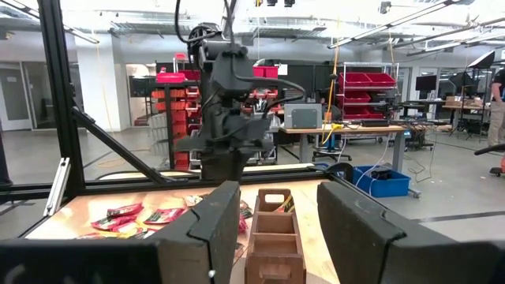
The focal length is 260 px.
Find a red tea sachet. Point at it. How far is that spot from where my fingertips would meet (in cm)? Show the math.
Where the fingertips would meet: at (277, 187), depth ≈ 10.9 cm
Red tea sachet: at (106, 224), depth ≈ 52.1 cm
Forward = object depth − fingertip depth = 52.1 − 10.9 = 41.2 cm
Right of the fingertips ≈ -31.2 cm
Down from the fingertips ≈ 14.7 cm
Distance = √(forward² + right² + down²) = √(41.2² + (-31.2)² + 14.7²) = 53.7 cm
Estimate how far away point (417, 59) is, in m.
5.327
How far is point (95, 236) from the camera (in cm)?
48.8
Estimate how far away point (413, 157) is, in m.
4.402
